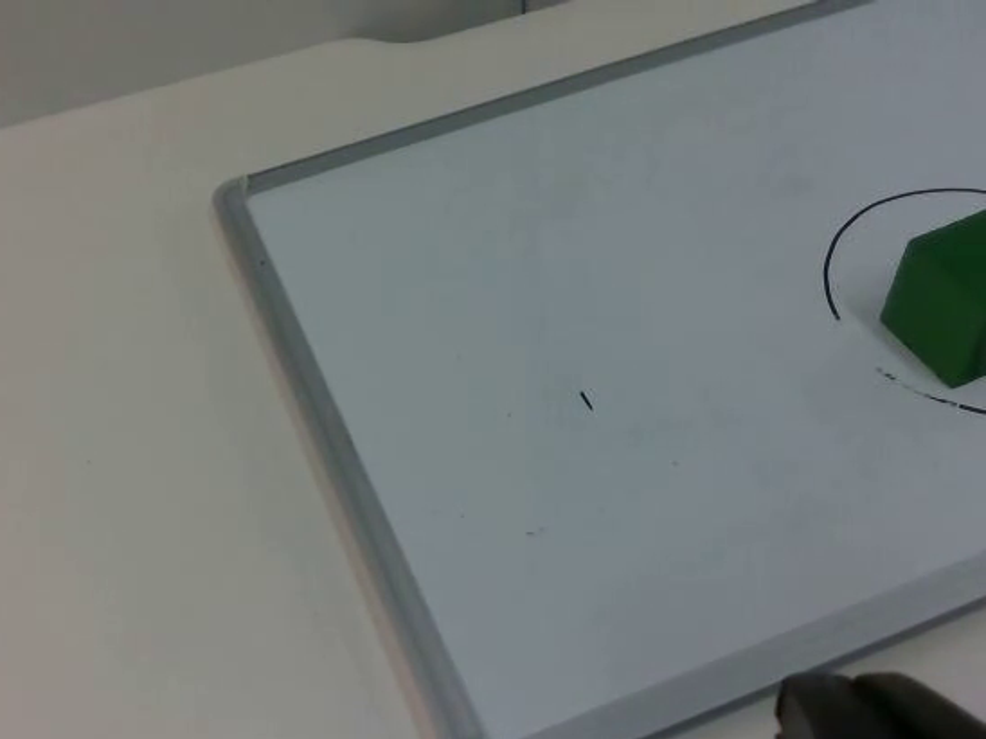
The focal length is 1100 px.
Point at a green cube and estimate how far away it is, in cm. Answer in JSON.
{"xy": [936, 304], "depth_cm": 48.0}
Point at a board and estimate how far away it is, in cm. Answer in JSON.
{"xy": [645, 466], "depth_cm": 47.9}
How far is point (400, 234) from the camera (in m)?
0.596
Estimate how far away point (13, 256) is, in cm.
62.0
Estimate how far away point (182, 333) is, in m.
0.566
